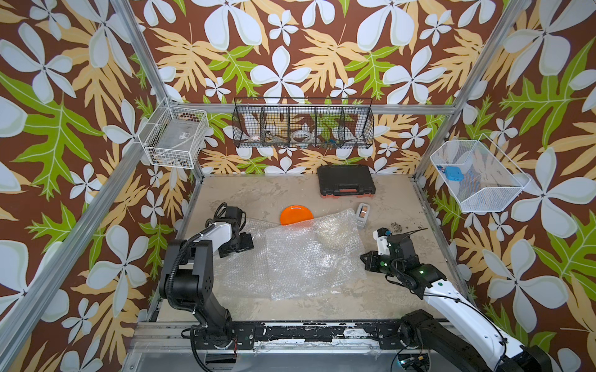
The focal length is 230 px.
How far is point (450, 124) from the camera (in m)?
0.999
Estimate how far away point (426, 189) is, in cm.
120.7
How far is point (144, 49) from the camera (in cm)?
77.4
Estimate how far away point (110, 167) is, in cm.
66.1
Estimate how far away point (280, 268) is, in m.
0.864
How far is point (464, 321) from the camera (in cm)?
47.7
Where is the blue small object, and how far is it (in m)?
(455, 173), 0.874 m
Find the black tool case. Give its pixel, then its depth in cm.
(337, 181), 120.8 cm
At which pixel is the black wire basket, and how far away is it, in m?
(263, 123), 0.983 m
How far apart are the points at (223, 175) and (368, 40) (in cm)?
92.0
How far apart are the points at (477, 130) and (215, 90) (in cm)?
102.0
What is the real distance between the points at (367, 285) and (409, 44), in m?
0.875
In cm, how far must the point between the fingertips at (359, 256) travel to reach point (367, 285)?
12.7
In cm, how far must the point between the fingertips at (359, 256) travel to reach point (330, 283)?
14.5
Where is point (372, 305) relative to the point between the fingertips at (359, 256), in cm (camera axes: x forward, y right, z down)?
-0.9, 4.5, 17.4
